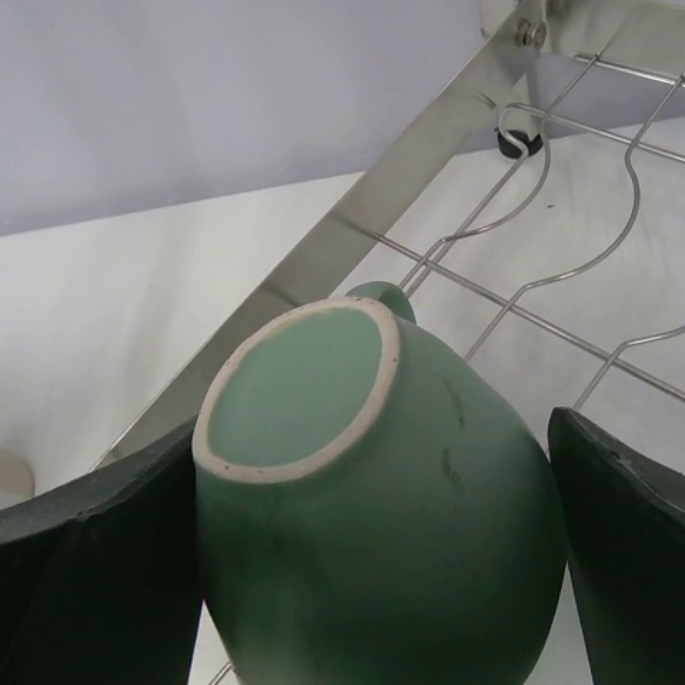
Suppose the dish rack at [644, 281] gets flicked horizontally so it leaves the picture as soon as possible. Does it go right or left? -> right
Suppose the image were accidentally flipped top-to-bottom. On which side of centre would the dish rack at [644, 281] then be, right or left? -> right
